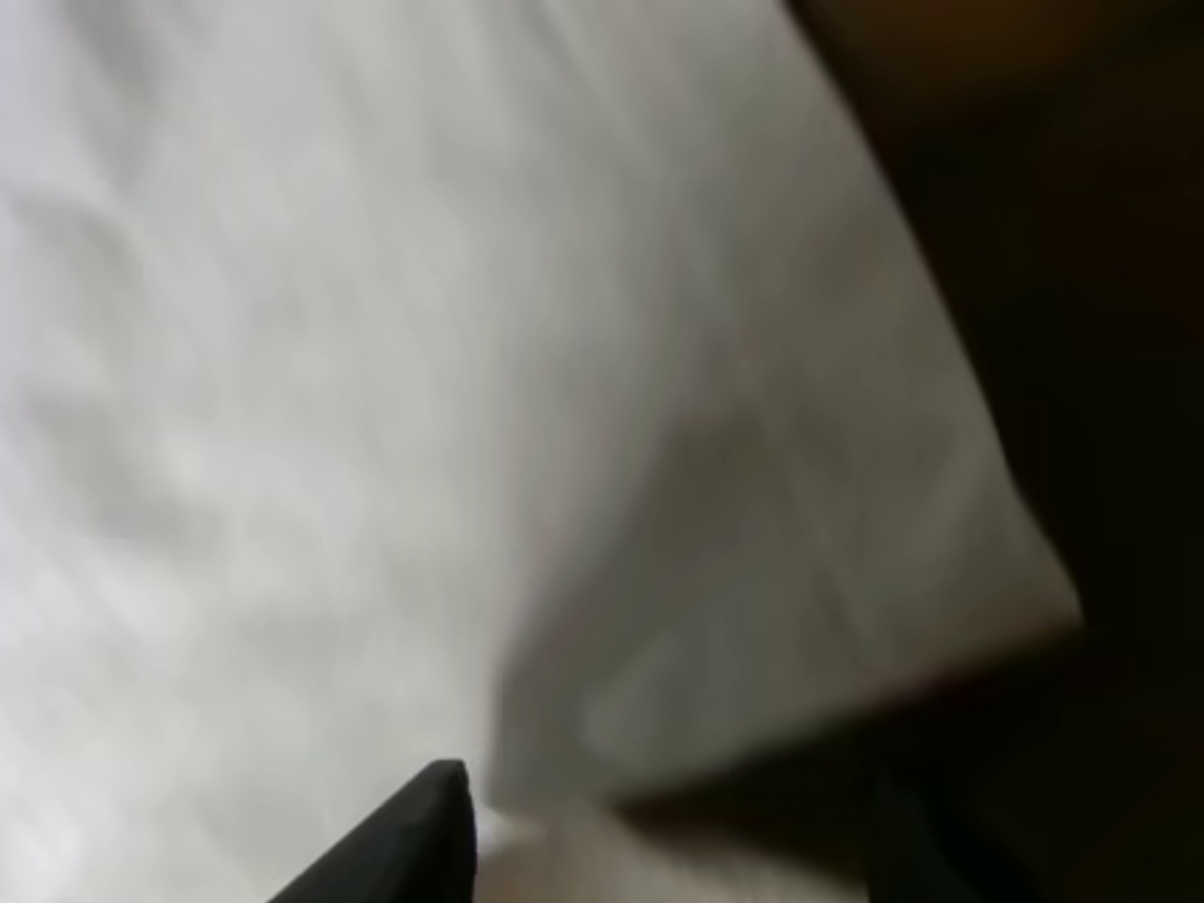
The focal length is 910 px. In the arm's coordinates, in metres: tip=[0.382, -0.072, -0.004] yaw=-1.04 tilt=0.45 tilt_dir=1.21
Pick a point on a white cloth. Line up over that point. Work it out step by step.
White cloth: pixel (380, 388)
Where the gripper would land: (693, 803)
Error right in the image ≈ -0.040 m
Error up in the image ≈ 0.047 m
Image right, in the arm's axes = (cos(yaw), sin(yaw)) = (cos(-1.04), sin(-1.04)) = (0.506, -0.862)
Image up, in the arm's axes = (-sin(yaw), cos(yaw)) = (0.862, 0.506)
Move = error right * image right + error up * image up = -0.040 * (0.506, -0.862) + 0.047 * (0.862, 0.506) = (0.020, 0.058) m
Target = tip + move = (0.382, -0.072) + (0.020, 0.058) = (0.402, -0.014) m
Distance to move = sqrt(0.020^2 + 0.058^2) = 0.061 m
Lined up to begin with (within 0.02 m)? 0.061 >= 0.02, so no
